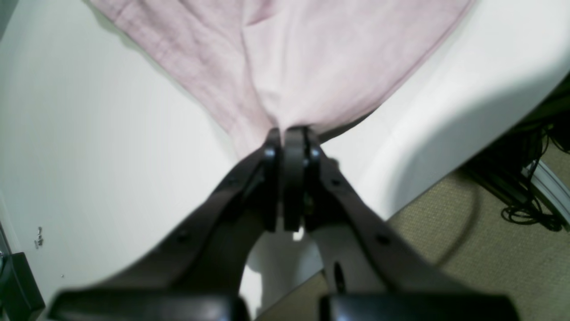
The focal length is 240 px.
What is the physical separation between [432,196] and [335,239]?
839mm

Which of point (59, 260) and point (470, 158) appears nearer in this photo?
point (470, 158)

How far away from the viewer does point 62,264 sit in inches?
11.04

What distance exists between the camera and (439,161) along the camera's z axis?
145mm

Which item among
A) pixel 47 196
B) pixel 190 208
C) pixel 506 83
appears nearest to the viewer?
pixel 506 83

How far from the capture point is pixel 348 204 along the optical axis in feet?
0.251

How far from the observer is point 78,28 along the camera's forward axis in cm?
25.7

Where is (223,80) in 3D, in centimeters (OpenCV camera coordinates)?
(-5.2, -6.5, 18.9)

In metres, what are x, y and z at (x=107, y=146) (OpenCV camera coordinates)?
(-0.187, -0.017, 0.247)

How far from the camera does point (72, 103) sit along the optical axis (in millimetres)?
265

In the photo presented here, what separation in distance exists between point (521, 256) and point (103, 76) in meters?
1.055

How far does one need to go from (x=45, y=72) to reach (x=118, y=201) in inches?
7.59

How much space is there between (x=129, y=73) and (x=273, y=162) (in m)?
0.218

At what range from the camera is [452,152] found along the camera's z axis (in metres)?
0.142

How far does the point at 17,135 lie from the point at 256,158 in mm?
399

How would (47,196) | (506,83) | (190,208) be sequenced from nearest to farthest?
(506,83) < (190,208) < (47,196)

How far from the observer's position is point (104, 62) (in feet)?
0.803

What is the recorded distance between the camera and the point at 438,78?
14.5cm

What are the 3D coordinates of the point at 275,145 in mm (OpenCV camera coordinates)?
(-6, -7, 103)

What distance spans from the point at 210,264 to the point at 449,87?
0.519 feet

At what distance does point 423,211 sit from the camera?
79.6cm

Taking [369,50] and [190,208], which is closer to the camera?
[369,50]

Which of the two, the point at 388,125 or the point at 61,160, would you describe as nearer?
the point at 388,125
